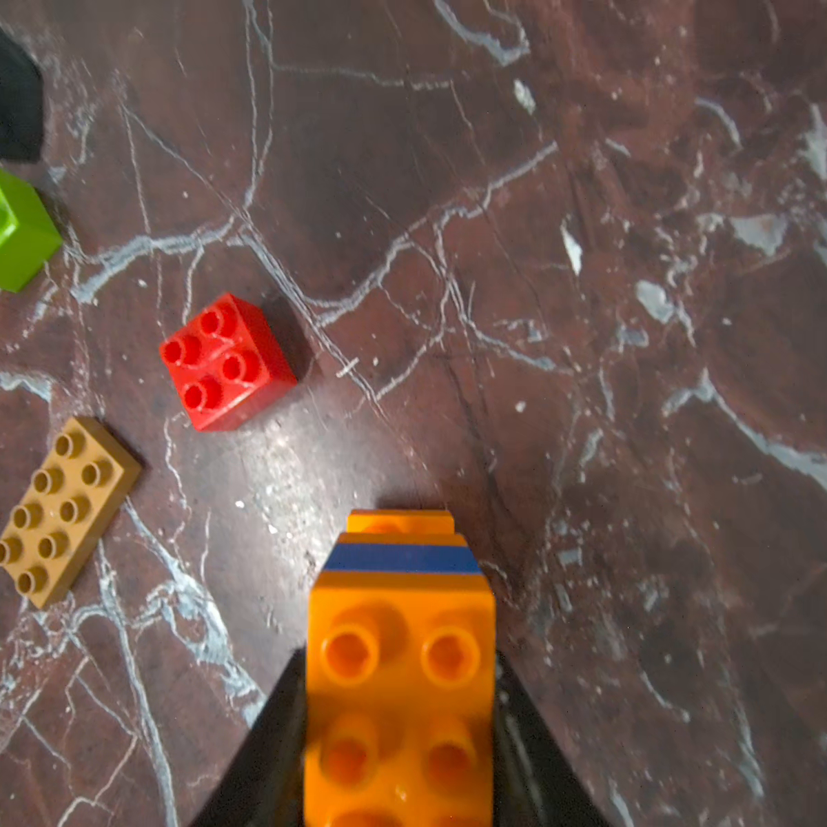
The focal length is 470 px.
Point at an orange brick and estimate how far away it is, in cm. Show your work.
Pixel: (81, 480)
Edges: (17, 587), (110, 435)
Span in the image = √((110 − 17)² + (587 − 435)²) = 178 px
Physical span ≈ 6.5 cm
Distance = focal length × physical span / span in the image = 470 × 6.5 / 178 = 17.2 cm
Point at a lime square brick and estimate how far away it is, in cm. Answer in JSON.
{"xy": [3, 239], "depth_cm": 17.8}
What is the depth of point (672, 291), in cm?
13.6
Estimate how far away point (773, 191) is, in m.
0.130
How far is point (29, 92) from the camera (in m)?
0.076
